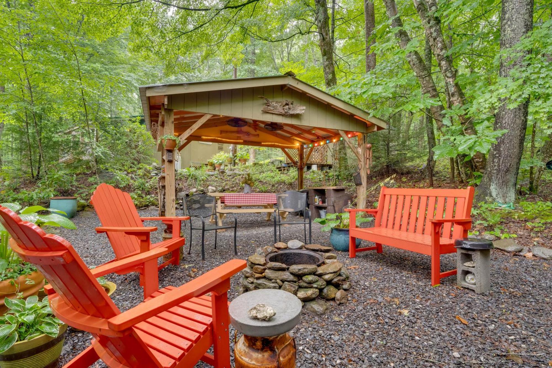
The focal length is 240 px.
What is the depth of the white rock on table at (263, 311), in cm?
111.3
